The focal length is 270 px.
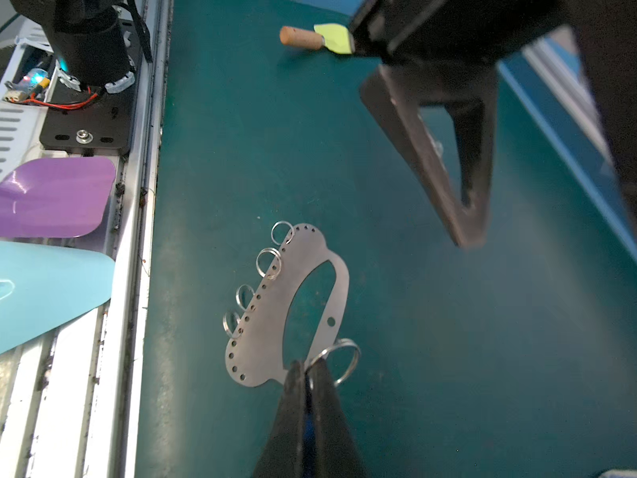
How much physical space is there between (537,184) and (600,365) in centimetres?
26.4

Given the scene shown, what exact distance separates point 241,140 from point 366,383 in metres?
0.272

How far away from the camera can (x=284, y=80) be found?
1.239 ft

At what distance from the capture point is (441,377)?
0.273 m

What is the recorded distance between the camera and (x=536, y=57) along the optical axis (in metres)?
0.535

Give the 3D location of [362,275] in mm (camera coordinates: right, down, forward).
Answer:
(46, 34, 290)

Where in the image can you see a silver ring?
[348,351]

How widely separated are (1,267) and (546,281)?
55.6 cm

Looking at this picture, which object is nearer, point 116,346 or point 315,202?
point 116,346

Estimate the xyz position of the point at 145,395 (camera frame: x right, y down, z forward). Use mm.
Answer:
(-124, 104, 193)

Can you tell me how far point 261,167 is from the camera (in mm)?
303

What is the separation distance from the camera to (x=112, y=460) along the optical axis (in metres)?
0.174

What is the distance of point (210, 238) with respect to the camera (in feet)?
0.827

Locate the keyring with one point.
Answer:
(240, 334)

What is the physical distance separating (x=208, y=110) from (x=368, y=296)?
0.275 metres

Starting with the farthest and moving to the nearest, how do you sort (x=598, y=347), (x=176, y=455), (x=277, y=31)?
(x=277, y=31), (x=598, y=347), (x=176, y=455)

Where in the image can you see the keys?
[307, 430]

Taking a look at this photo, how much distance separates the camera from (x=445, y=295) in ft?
1.030

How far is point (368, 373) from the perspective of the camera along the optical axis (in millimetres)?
251

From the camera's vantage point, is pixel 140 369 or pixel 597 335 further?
pixel 597 335
